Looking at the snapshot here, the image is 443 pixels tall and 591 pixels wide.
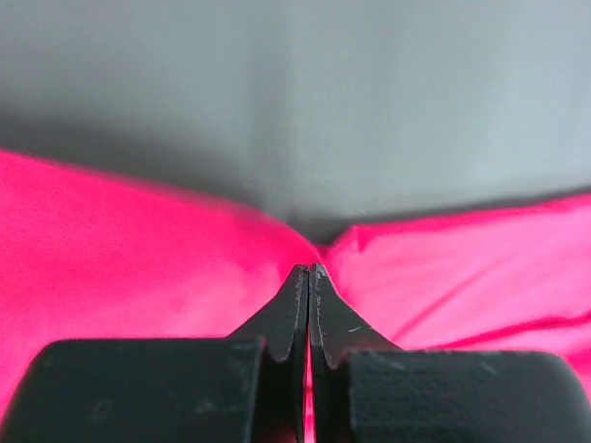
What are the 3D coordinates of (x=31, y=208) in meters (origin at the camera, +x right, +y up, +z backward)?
(-0.101, 0.005, -0.147)

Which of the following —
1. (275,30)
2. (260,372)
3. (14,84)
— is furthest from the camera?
(275,30)

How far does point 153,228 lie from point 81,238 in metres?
0.03

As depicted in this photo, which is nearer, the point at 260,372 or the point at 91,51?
the point at 260,372

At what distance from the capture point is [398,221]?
0.689 ft

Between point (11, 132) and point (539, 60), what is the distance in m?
0.25

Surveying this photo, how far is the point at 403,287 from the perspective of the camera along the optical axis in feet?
0.74

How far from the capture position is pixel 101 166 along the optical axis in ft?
0.49

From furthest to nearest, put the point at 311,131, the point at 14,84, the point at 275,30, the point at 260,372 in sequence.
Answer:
the point at 311,131 > the point at 275,30 > the point at 14,84 > the point at 260,372

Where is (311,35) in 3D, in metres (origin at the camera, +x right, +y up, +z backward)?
(0.007, 0.078, -0.160)

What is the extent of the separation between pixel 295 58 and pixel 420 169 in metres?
0.09

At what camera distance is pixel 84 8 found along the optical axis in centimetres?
13.1

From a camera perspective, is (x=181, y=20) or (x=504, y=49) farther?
(x=504, y=49)

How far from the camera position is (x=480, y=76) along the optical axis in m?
0.20

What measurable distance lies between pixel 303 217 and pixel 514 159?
0.14m

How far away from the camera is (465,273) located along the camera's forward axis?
0.24 m

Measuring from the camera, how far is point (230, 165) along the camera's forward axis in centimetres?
16.7

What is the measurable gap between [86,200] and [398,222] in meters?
0.15

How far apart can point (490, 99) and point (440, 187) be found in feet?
0.18

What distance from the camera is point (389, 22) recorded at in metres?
0.17

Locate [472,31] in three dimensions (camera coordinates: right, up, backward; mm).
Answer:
(88, 94, -185)

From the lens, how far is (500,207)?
233 mm

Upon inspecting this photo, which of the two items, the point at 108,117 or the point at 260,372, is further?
the point at 108,117
